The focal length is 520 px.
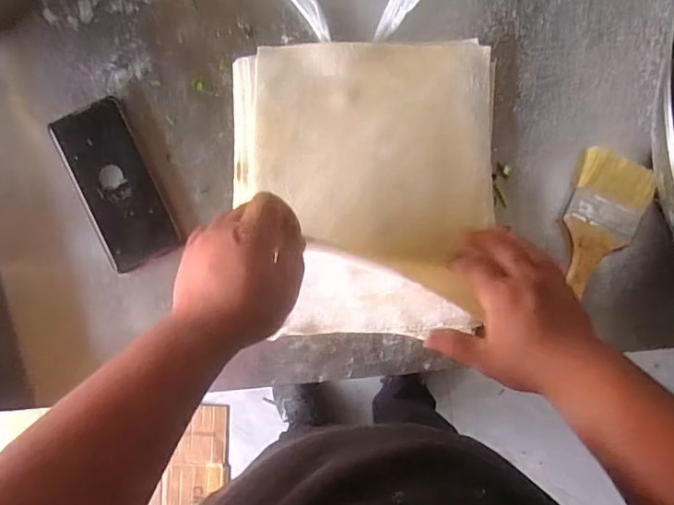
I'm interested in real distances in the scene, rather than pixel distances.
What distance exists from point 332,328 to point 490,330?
161 mm

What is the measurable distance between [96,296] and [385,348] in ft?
0.954

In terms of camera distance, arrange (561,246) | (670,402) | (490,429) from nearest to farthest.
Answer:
1. (670,402)
2. (561,246)
3. (490,429)

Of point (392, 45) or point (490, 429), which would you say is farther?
point (490, 429)

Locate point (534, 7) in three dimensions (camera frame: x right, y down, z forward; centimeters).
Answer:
(19.9, -24.5, 52.7)

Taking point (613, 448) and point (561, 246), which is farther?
point (561, 246)

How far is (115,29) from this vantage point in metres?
0.546

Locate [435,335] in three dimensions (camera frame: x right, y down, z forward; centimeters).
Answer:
(8.6, 7.3, 44.7)

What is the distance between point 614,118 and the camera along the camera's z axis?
20.30 inches

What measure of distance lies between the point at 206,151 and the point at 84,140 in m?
0.116

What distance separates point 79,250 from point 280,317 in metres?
0.252

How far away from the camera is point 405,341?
521 millimetres

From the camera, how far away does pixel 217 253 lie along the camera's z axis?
1.234 ft

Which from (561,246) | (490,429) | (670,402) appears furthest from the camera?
(490,429)

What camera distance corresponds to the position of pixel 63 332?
20.60 inches

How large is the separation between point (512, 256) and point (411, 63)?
214 mm

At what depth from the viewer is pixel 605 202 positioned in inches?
19.79

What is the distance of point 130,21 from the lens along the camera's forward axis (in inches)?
21.43

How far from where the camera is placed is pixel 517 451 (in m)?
1.179

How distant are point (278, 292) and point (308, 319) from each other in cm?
12.2

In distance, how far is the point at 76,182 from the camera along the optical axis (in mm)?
528

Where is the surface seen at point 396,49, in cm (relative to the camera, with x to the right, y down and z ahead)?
(5.8, -19.5, 51.2)
